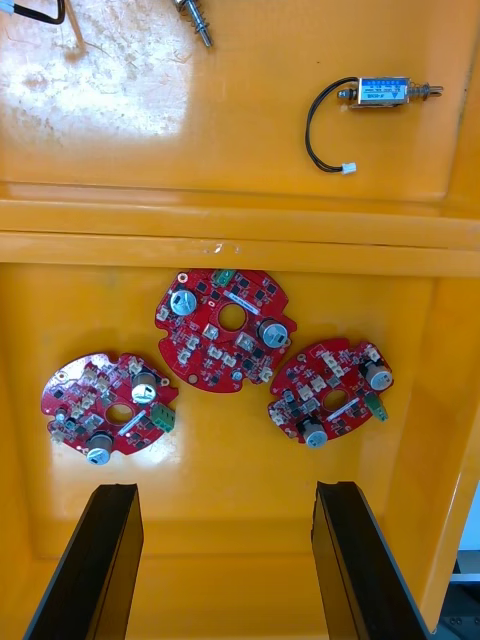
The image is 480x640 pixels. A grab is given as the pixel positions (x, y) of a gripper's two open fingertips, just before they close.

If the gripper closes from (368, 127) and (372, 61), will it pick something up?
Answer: Yes

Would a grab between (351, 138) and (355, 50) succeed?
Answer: Yes

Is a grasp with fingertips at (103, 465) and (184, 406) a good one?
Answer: Yes

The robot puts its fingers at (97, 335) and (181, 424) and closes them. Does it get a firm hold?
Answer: Yes

